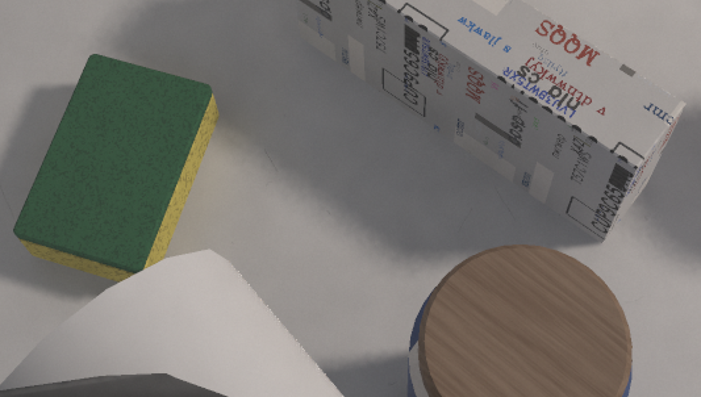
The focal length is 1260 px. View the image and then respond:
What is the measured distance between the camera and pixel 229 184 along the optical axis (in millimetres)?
600

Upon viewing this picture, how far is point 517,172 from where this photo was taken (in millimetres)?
582

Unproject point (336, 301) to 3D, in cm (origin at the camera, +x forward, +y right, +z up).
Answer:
(57.7, -0.7, -4.7)

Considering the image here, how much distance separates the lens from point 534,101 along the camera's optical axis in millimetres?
512

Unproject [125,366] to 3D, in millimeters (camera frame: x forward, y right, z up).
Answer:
(329, -59, -44)

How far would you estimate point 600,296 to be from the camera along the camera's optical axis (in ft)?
1.40

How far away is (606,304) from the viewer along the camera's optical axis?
16.77 inches

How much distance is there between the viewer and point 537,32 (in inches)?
20.58

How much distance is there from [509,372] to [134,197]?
0.22 metres

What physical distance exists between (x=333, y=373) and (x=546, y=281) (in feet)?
0.53

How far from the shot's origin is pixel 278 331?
35.6cm

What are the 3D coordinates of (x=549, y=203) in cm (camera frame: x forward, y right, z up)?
(58.5, 9.2, -0.2)

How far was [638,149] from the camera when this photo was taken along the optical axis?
1.648ft

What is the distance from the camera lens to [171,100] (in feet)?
1.91
